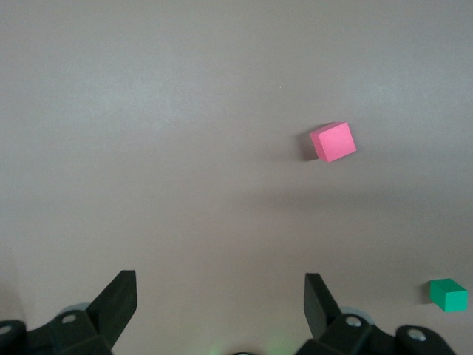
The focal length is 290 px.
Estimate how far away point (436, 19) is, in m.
0.559
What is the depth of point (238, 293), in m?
0.674
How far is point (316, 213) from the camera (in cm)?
63.7
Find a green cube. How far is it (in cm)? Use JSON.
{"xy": [448, 295], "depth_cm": 63.2}
